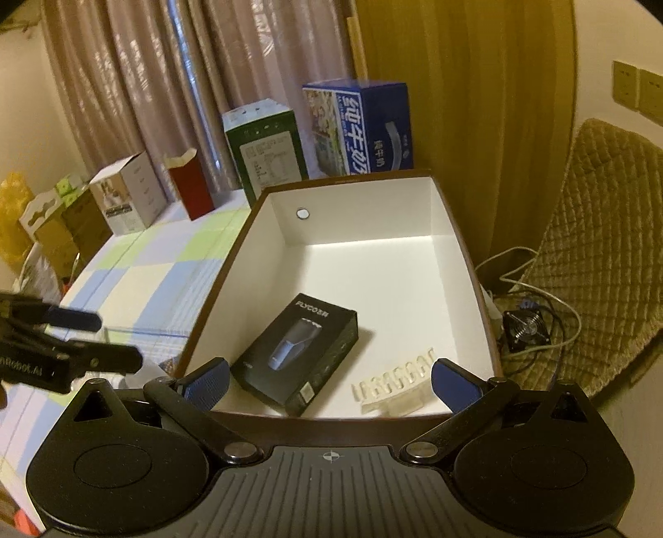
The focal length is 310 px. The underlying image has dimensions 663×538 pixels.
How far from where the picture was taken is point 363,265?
44.7cm

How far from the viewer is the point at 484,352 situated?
0.209 metres

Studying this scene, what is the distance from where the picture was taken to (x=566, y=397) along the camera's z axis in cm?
6.7

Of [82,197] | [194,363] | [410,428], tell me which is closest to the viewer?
[410,428]

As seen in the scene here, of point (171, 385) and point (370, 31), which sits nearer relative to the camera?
point (171, 385)

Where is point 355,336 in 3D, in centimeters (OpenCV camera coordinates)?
(2.8, 5.5, 34.8)

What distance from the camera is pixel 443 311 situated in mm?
363

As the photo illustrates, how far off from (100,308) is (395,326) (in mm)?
561

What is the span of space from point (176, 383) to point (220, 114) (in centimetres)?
155.8

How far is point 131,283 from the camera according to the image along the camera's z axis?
1.768ft

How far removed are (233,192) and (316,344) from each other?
570 mm

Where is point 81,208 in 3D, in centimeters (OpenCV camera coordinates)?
(-114.2, -36.2, 104.6)

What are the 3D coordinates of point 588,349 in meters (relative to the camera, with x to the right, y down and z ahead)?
(0.506, 0.121, 0.446)

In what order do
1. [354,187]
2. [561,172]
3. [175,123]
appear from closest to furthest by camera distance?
[354,187]
[561,172]
[175,123]

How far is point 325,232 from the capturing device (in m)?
0.482

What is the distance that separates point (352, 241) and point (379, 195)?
0.090 meters

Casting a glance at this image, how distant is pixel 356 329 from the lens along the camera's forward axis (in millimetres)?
345

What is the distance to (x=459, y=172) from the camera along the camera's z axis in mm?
641

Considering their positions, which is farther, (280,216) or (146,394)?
(280,216)

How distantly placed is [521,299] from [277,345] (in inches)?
26.86

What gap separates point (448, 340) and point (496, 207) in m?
0.531

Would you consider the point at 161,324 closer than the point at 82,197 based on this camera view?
Yes

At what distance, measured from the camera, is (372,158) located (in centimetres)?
47.6
